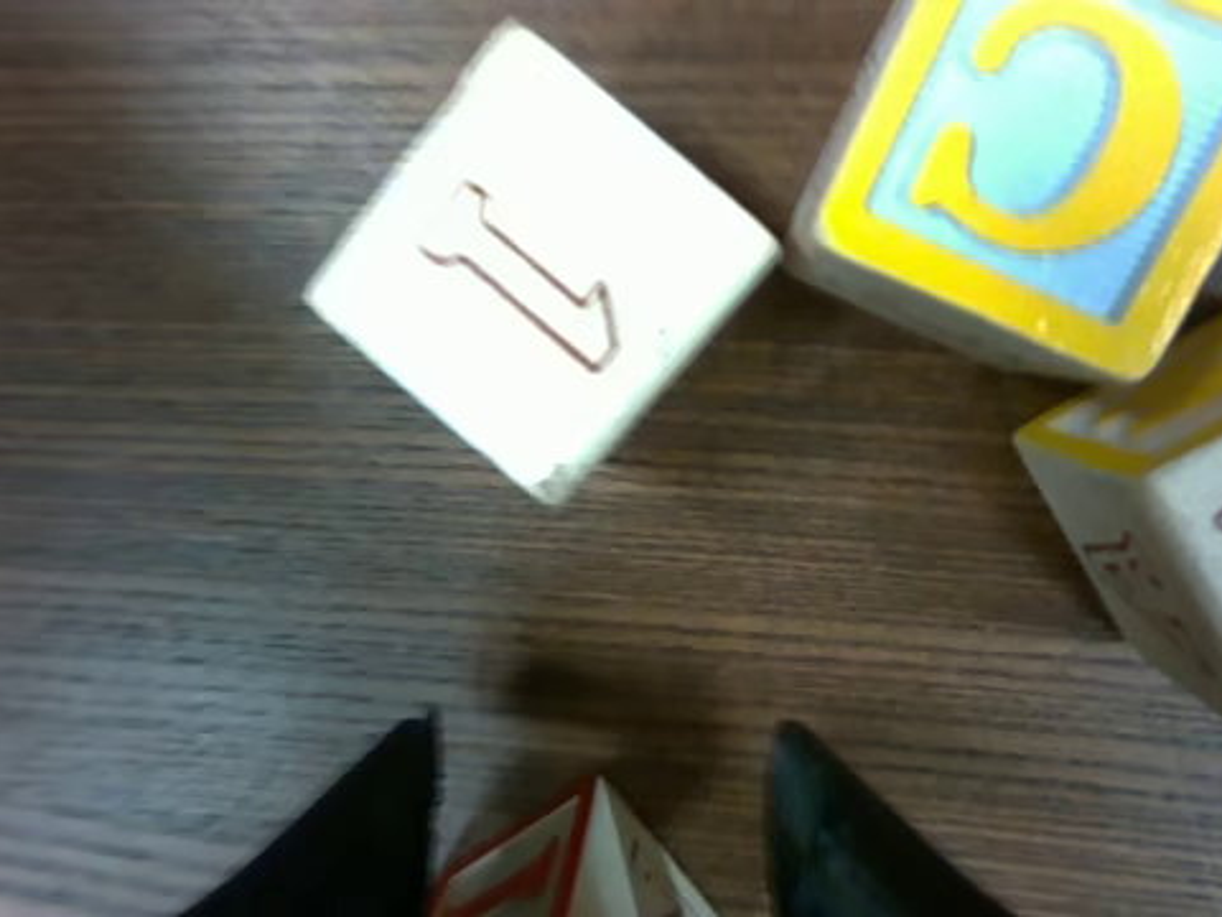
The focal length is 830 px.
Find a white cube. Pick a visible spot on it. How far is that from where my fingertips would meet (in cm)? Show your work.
Where the fingertips would meet: pixel (601, 759), depth ≈ 9.5 cm
White cube: pixel (546, 263), depth ≈ 6.9 cm
Forward = object depth - fingertip depth = 6.9 - 9.5 = -2.6 cm
Right of the fingertips ≈ -0.5 cm
Down from the fingertips ≈ -5.1 cm
Total distance = sqrt(forward^2 + right^2 + down^2) = sqrt((-2.6)^2 + (-0.5)^2 + (-5.1)^2) = 5.7 cm
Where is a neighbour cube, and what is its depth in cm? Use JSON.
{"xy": [1065, 126], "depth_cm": 6.3}
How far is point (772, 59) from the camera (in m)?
0.092
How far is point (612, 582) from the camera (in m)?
0.104
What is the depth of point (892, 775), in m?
0.103
